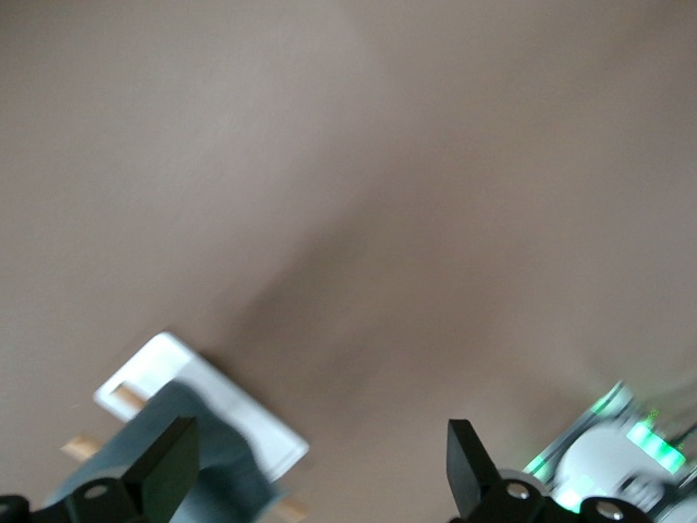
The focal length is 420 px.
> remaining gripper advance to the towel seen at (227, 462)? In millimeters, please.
Around 94 mm to go.
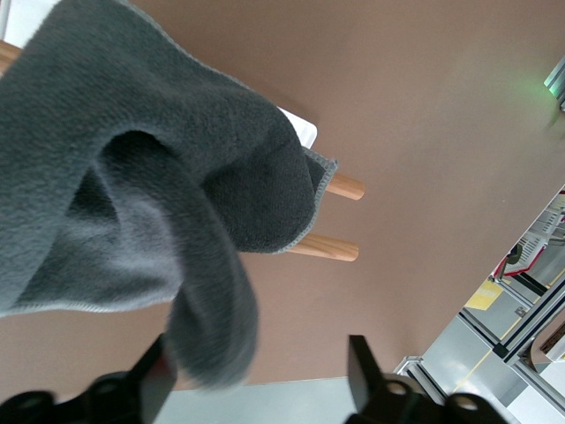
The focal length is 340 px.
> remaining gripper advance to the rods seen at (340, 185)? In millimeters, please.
Around 90 mm to go.
